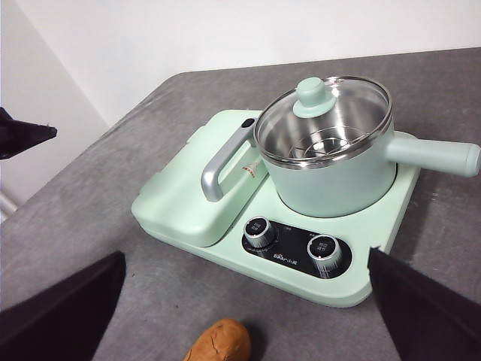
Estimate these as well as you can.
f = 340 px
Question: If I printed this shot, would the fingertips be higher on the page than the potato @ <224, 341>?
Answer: yes

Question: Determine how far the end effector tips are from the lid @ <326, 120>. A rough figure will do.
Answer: approx. 33cm

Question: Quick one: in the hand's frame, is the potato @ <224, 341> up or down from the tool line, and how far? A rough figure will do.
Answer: down: 20cm

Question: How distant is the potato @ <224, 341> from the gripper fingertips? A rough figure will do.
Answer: approx. 26cm

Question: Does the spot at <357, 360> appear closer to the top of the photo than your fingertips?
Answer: no

